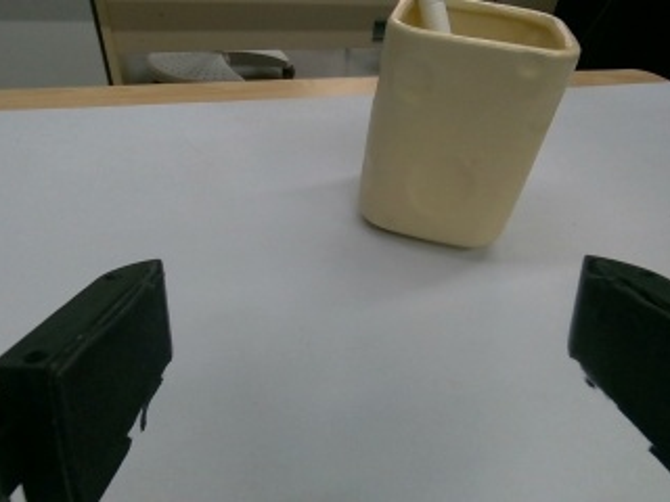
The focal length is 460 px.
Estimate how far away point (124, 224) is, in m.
0.250
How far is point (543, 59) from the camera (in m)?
0.184
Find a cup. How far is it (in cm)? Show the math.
Location: (472, 80)
Edge pixels: (374, 106), (543, 137)
Size in the image = sqrt((543 - 374)**2 + (137 - 106)**2) = 172 px
True size ~ 7.9 cm
Distance = focal length * true size / size in the image = 460 * 7.9 / 172 = 21.1 cm
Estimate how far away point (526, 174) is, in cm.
22.6
